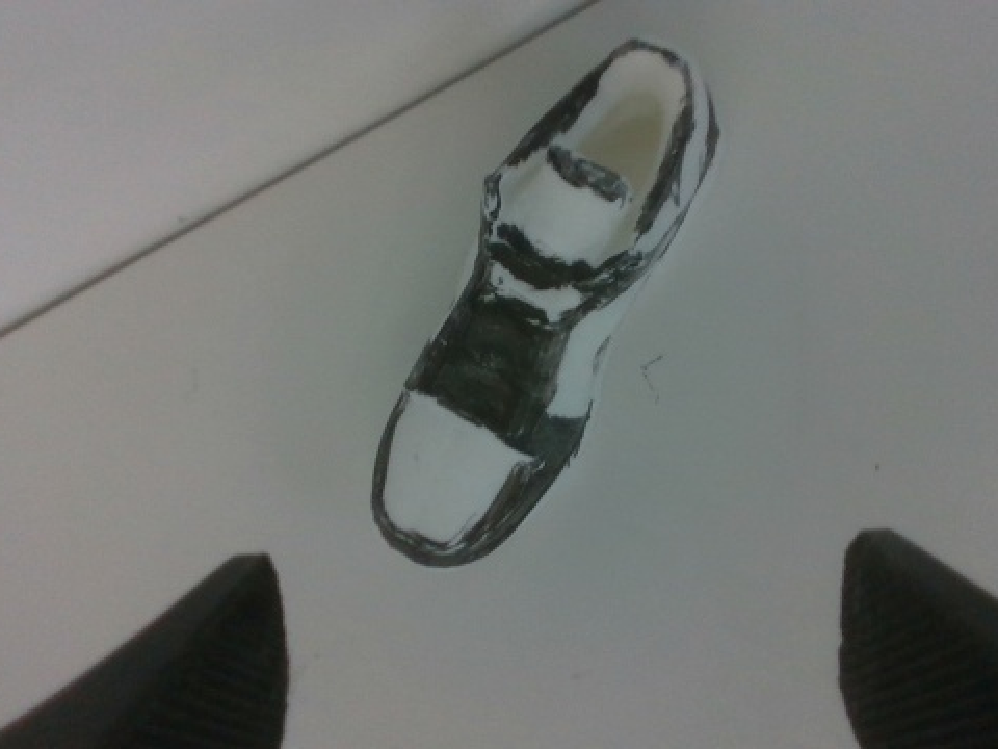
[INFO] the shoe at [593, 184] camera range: 24.7 centimeters
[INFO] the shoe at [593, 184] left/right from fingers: 1.1 centimeters right
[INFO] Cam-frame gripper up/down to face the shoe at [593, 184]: up
